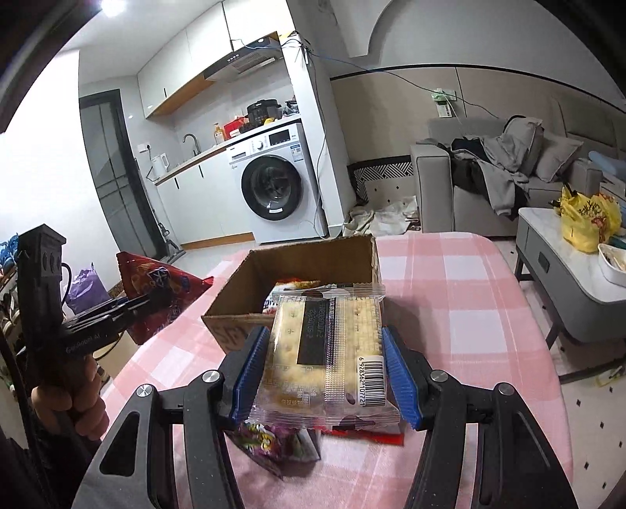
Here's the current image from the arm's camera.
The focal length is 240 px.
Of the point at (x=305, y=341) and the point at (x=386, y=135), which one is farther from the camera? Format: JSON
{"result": "point at (x=386, y=135)"}
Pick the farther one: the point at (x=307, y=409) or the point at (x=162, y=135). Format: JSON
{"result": "point at (x=162, y=135)"}
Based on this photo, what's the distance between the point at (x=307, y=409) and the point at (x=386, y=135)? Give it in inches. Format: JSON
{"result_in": 113.0}
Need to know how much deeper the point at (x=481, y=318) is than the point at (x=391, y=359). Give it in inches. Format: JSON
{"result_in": 7.9}
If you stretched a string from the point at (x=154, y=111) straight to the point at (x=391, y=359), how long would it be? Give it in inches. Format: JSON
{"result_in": 161.7}
